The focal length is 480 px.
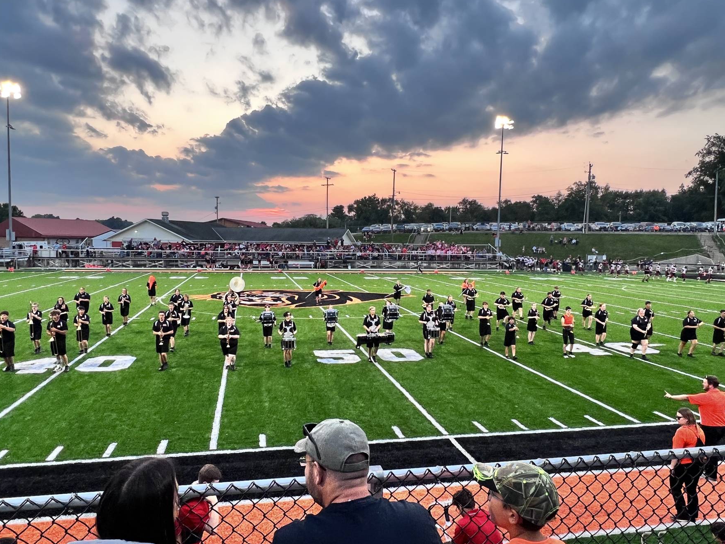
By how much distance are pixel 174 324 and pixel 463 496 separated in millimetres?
11947

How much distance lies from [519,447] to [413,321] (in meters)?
12.5

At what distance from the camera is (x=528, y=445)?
856 centimetres

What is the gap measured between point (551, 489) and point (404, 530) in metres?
0.77

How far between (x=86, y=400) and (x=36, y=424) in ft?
4.27

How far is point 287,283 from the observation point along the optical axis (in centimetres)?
3386

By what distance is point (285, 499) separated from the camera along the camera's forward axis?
269 inches

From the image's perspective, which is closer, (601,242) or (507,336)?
(507,336)

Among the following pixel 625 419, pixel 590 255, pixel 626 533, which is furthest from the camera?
pixel 590 255

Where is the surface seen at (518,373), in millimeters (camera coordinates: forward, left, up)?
(13352, -4343, -2822)

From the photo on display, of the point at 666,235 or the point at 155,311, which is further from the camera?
the point at 666,235

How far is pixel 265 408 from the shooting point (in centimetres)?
1034

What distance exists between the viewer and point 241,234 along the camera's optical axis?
70770 mm

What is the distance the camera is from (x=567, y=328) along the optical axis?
15.4 m

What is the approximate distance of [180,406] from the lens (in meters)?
10.3

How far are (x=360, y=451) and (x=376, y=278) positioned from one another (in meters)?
37.3

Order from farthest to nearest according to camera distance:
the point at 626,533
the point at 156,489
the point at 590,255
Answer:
the point at 590,255
the point at 626,533
the point at 156,489

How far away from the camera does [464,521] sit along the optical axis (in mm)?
3912

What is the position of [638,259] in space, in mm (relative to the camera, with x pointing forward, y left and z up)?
(61118, -35210, 1613)

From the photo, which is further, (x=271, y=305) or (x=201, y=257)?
(x=201, y=257)

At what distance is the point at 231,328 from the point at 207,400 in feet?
9.14

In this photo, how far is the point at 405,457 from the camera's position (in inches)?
315

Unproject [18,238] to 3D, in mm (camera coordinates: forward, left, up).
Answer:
(71272, 50834, 4975)
